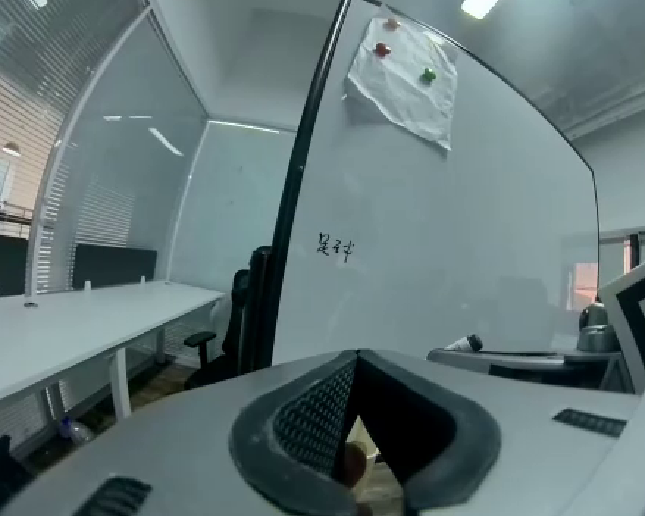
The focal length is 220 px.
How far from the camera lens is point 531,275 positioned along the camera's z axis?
368mm

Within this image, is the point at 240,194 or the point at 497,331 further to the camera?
the point at 240,194

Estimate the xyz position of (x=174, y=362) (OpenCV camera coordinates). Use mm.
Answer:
(-1490, 1033, 1955)

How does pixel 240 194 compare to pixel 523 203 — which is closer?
pixel 523 203

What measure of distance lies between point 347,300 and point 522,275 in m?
0.398

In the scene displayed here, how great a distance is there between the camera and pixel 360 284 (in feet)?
0.960

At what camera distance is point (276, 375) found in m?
0.085

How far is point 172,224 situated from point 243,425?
91.40 inches

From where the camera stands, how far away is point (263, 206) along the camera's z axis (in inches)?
78.34

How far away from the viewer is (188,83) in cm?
139.5

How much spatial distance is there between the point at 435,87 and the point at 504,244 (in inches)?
13.38

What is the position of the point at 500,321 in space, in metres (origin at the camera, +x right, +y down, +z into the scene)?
(0.344, 0.132, 0.347)

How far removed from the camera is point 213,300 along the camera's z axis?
173.0cm

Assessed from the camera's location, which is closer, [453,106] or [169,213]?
[453,106]

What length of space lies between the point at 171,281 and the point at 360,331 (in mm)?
2208

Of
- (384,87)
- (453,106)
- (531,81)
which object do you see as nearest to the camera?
(384,87)

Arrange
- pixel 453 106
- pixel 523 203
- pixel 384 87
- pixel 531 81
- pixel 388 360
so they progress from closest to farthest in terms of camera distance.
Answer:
1. pixel 388 360
2. pixel 384 87
3. pixel 453 106
4. pixel 523 203
5. pixel 531 81

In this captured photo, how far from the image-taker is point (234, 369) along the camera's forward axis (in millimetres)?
1268

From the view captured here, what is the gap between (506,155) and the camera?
0.353m

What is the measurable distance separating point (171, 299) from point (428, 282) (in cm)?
166.1

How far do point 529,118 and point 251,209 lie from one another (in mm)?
2006

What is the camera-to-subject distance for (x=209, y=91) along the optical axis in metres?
1.699

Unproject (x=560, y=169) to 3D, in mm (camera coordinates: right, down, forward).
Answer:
(716, -265, 413)
